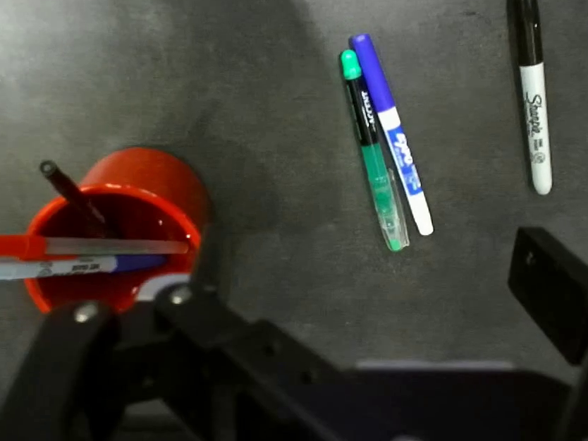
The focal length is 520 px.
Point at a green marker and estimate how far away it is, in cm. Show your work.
Location: (381, 182)
Edges: (348, 50), (399, 249)
Span in pixels = sqrt((399 - 348)**2 + (249 - 50)**2) = 205 px
True span ~ 13.2 cm
Depth = focal length * true span / span in pixels = 520 * 13.2 / 205 = 33.5 cm
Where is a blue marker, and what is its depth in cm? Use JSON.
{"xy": [359, 43], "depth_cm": 29.2}
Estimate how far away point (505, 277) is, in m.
0.361
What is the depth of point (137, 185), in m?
0.252
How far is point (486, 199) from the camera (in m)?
0.339
